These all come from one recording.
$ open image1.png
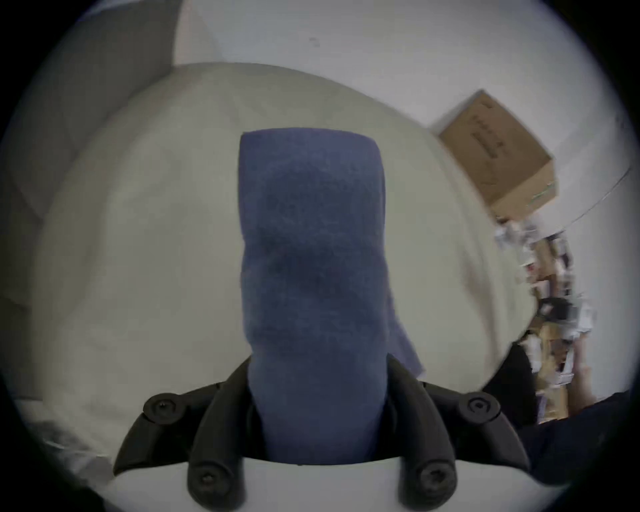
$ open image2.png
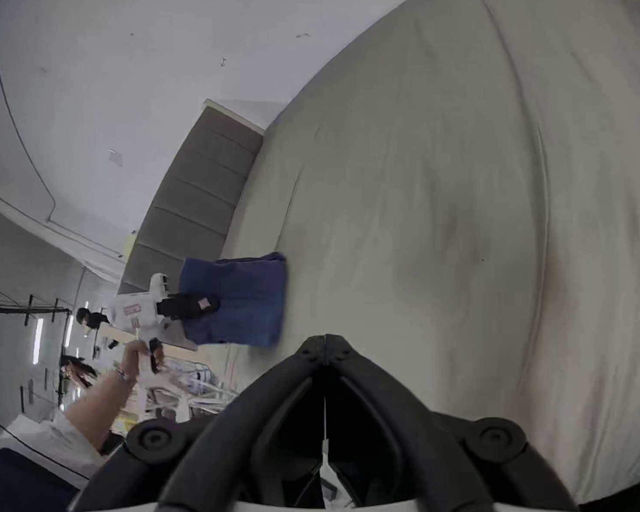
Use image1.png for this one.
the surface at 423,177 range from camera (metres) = 0.45
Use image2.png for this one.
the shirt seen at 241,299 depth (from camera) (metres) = 0.48
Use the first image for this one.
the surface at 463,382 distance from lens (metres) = 0.23
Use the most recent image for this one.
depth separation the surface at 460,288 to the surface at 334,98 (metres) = 0.39
